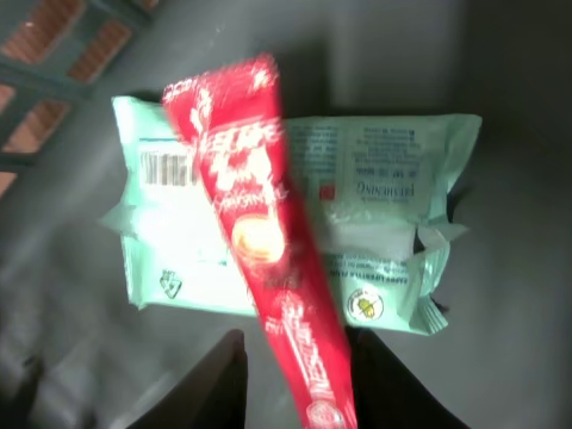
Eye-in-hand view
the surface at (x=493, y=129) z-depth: 14.2 cm
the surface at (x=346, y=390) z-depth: 12.5 cm
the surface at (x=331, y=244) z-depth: 14.1 cm
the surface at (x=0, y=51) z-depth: 11.4 cm
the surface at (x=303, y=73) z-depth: 15.1 cm
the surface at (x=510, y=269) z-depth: 14.7 cm
